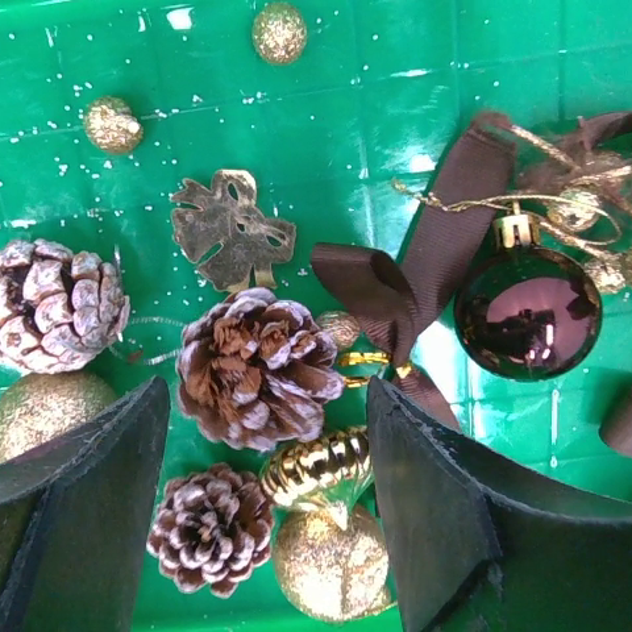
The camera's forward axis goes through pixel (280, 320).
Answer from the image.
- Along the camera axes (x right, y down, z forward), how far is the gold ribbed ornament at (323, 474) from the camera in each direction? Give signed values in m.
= [0.012, 0.043, 0.144]
